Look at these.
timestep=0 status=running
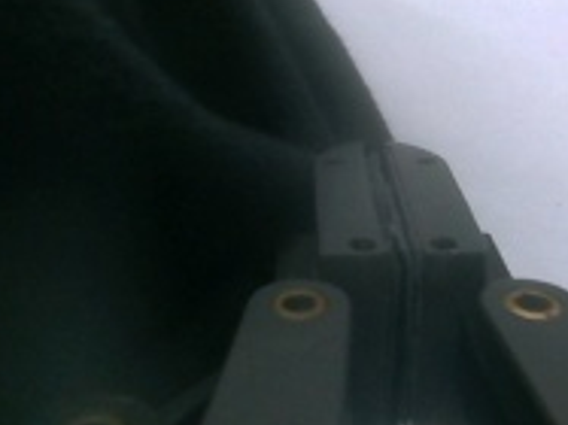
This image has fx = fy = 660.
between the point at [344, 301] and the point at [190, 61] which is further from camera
Looks like the point at [190, 61].

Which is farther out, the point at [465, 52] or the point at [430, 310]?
That would be the point at [465, 52].

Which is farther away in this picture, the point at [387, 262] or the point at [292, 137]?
The point at [292, 137] is more distant.

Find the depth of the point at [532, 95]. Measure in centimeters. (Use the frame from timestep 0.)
I'd say 17.1 cm.

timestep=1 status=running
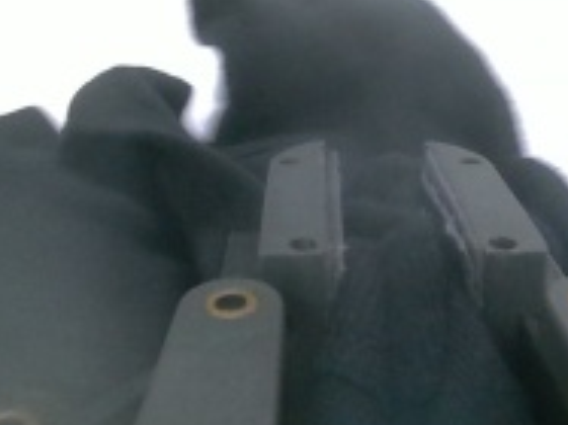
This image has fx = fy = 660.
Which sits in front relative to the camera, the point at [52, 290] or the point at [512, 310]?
the point at [512, 310]

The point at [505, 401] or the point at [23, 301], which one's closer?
I'd say the point at [505, 401].

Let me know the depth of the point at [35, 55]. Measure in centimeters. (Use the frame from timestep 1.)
The camera is 28.4 cm from the point at [35, 55].

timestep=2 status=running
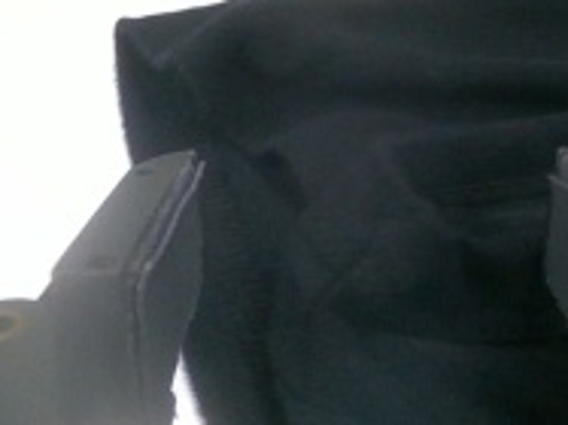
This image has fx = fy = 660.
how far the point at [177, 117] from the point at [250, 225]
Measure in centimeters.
Straight line: 3.3 cm.

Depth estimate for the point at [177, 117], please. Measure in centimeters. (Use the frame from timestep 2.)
It's roughly 14.3 cm from the lens.

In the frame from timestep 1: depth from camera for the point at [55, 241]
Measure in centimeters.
I'd estimate 14.6 cm.

